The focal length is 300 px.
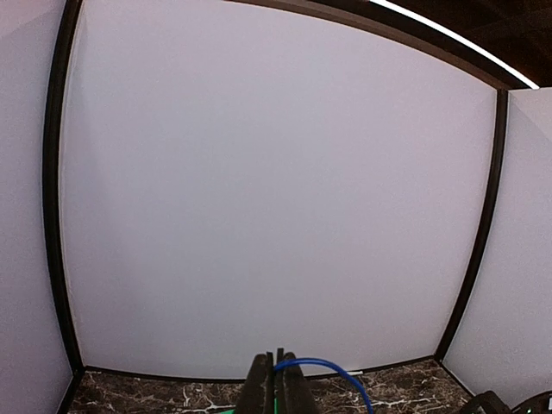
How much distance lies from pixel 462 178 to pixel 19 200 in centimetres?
110.2

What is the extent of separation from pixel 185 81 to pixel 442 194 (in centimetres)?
72.1

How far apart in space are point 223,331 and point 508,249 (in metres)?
0.86

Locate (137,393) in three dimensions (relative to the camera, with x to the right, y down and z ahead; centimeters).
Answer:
(-33.0, 46.7, 59.4)

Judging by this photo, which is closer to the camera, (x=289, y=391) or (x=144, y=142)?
(x=289, y=391)

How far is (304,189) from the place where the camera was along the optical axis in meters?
0.66

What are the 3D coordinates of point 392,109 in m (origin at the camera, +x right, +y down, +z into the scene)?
(0.302, -0.241, 0.651)

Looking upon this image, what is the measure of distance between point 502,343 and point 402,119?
739 millimetres

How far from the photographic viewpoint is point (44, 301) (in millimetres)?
527

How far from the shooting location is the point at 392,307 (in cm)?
79.0

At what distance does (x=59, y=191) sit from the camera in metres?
0.56

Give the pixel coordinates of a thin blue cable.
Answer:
(336,369)

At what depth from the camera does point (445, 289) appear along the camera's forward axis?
0.82 metres

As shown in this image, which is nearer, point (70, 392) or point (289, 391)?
point (289, 391)

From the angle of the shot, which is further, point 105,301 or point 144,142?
point 105,301

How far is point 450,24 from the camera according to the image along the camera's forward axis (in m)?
2.11

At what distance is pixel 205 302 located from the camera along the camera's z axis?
0.68 m

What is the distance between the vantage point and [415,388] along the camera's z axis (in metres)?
0.70
